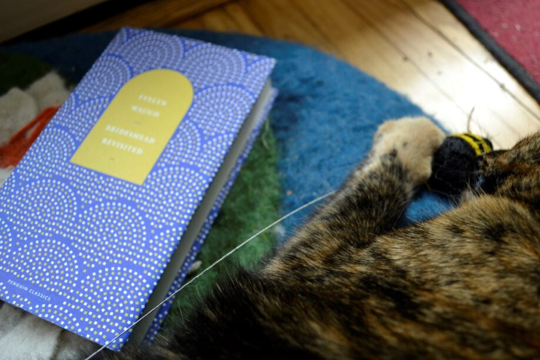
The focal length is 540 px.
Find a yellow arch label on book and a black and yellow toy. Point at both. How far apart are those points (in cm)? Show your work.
Yellow arch label on book: at (136, 126), depth ≈ 32.2 cm
Black and yellow toy: at (456, 163), depth ≈ 30.5 cm
Offset across the image ≈ 18.6 cm
Depth offset = 32.2 - 30.5 = 1.7 cm
Distance = √(offset across the image² + depth offset²) = √(18.6² + 1.7²) = 18.7 cm
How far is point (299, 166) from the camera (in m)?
0.369
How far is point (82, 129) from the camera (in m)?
0.323
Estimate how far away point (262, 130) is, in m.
0.382
